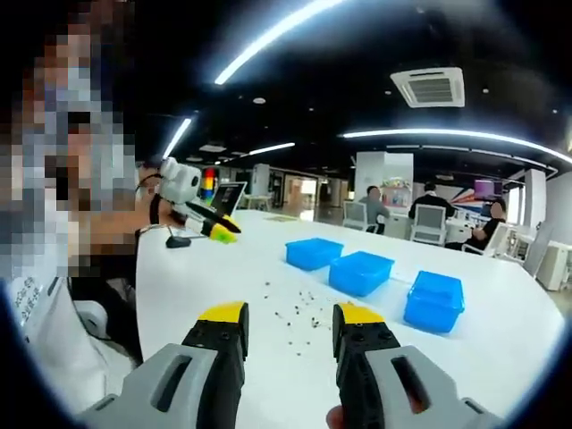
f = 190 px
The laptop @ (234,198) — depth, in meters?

0.874 m.

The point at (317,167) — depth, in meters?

4.599 m.

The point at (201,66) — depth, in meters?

1.785 m.

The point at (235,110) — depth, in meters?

3.230 m.

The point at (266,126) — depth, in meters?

3.955 m.

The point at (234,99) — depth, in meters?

2.819 m.

